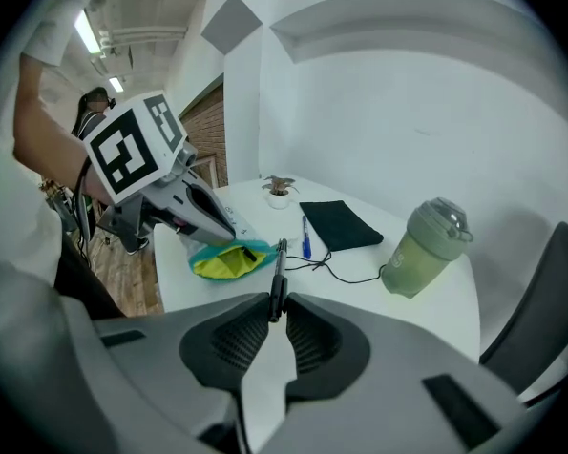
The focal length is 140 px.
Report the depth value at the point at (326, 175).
619 mm, roughly.

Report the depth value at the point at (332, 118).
491 mm, roughly.

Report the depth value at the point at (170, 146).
92 mm, roughly.

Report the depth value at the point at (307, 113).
554 mm, roughly.

